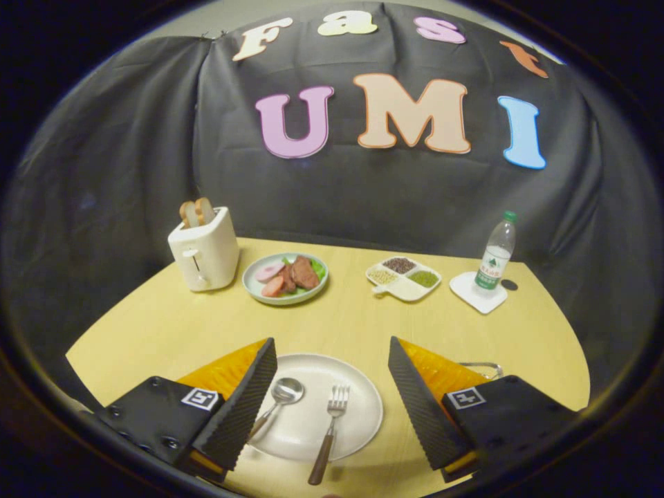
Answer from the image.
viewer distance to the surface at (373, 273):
57.5 centimeters
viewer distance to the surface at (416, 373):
8.8 centimeters
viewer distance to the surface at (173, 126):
66.5 centimeters
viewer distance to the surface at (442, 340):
35.8 centimeters
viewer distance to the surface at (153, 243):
78.8 centimeters
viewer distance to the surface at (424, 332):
38.7 centimeters
